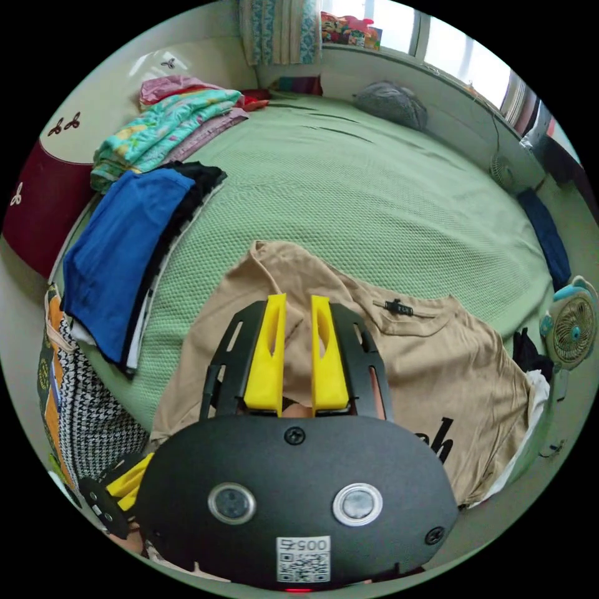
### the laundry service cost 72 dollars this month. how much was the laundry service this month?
72 dollars

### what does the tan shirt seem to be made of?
soft fabric, maybe cotton

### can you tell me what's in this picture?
a black gripper with yellow fingers is over a tan shirt on a green-covered bed, with folded clothes, a small fan and a window around it.

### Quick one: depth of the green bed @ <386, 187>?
301 mm

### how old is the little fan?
i can't tell its age from the photo.

